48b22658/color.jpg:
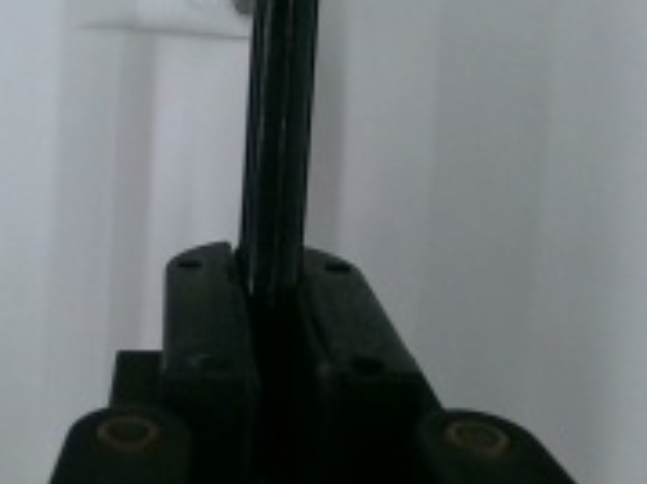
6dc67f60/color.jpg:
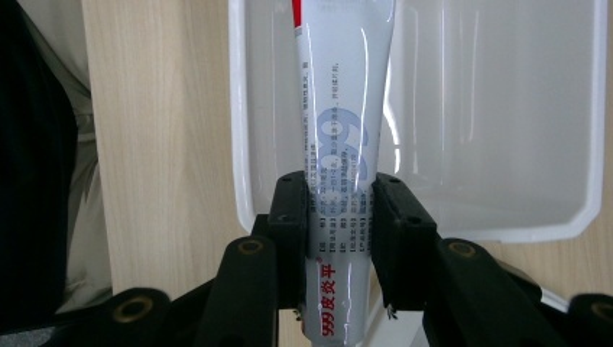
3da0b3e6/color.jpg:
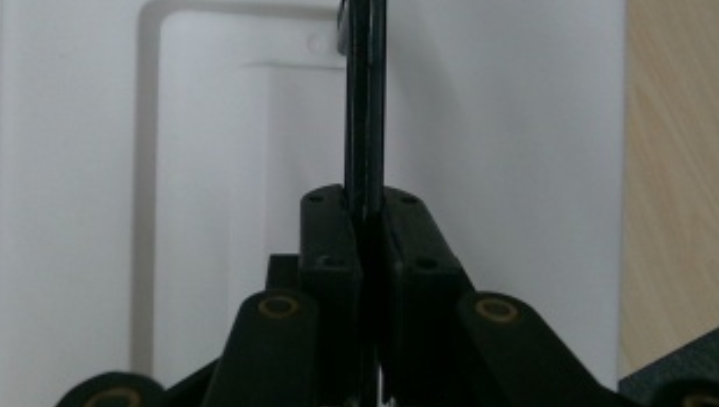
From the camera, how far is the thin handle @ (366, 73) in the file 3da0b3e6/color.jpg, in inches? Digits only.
3.4
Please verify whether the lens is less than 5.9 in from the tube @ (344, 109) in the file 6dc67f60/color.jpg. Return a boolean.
true
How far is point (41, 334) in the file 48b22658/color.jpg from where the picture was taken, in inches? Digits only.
10.1
